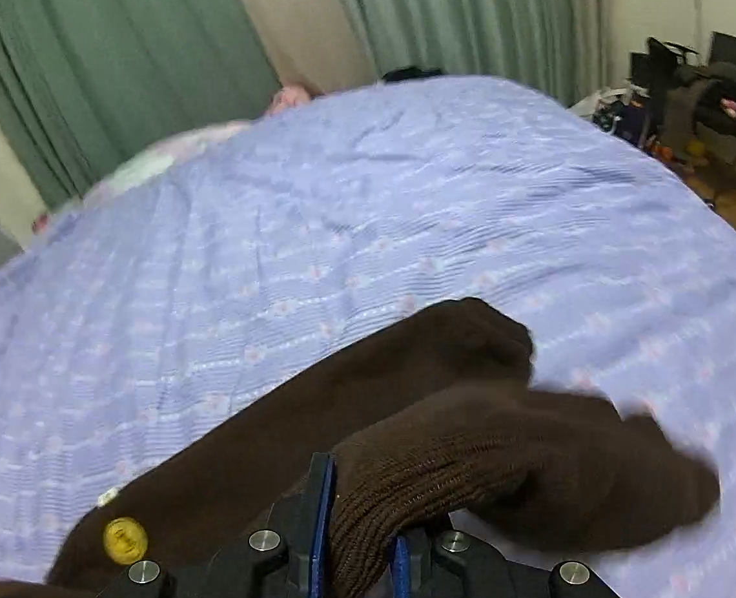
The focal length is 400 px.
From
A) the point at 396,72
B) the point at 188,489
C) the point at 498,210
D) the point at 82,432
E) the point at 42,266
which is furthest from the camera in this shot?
the point at 396,72

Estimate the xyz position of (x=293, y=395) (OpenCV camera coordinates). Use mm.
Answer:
(-62, 80, 322)

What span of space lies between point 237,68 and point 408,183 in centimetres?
155.1

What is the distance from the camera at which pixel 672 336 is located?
328mm

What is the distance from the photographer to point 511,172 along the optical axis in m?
0.597

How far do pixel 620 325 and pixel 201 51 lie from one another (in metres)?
1.987

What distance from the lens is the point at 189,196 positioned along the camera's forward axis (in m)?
0.817

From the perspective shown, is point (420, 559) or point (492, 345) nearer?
point (420, 559)

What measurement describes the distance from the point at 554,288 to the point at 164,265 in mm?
578

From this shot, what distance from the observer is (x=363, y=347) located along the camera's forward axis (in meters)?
0.345

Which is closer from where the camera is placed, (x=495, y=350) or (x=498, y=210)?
(x=495, y=350)

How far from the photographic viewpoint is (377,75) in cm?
179.1

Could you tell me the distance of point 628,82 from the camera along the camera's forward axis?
162.3cm

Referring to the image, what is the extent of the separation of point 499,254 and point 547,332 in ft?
0.411

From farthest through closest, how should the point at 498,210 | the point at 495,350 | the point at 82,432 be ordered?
the point at 498,210, the point at 82,432, the point at 495,350

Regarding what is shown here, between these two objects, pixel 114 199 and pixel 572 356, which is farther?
pixel 114 199

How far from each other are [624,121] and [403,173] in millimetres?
1732

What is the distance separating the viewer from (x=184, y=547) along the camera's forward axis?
0.737ft

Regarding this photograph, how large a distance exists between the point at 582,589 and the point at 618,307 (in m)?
0.390

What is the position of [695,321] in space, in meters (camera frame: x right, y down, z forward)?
(0.364, 0.007, 0.334)

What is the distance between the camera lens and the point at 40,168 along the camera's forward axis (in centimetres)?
156.9

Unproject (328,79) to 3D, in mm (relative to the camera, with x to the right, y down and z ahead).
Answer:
(-182, -1100, 1757)

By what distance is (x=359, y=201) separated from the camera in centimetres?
60.4
